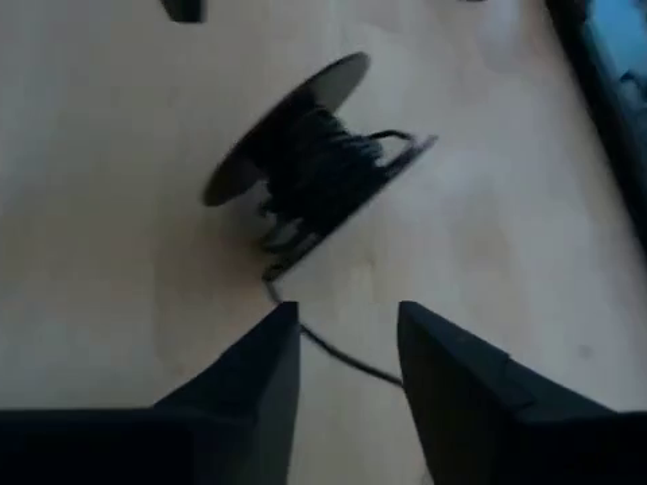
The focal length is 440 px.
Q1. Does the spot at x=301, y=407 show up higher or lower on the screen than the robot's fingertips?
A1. The spot at x=301, y=407 is lower in the photo.

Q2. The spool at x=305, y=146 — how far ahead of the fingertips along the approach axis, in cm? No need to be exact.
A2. 4 cm more.

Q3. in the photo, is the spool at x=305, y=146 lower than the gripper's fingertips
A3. No.

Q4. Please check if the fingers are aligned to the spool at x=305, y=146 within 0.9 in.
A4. no

